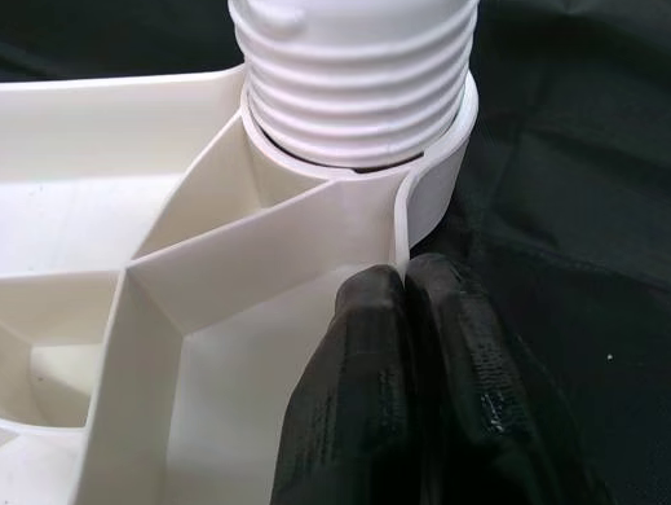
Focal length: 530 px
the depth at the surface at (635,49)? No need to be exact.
Around 17 cm.
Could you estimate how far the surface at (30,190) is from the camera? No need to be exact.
Around 18 cm.
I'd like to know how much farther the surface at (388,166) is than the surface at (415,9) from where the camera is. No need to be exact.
Around 2 cm.
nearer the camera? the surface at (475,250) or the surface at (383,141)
The surface at (383,141).
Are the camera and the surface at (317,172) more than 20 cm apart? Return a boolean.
False
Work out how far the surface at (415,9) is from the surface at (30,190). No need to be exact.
Around 15 cm.
